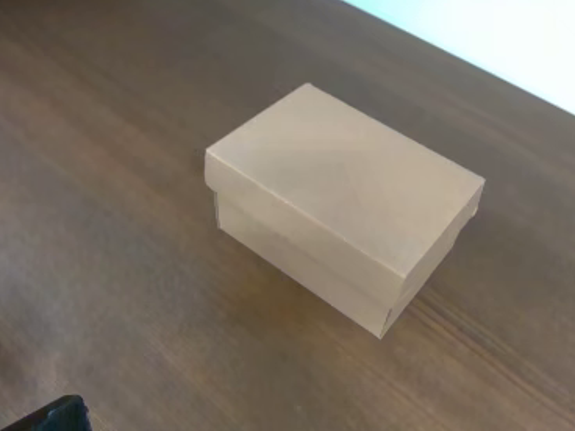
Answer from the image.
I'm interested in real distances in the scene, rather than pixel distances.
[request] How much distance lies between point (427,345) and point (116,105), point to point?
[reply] About 17.6 inches.
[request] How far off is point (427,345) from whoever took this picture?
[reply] 16.9 inches.
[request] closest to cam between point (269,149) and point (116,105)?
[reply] It looks like point (269,149) is nearer.
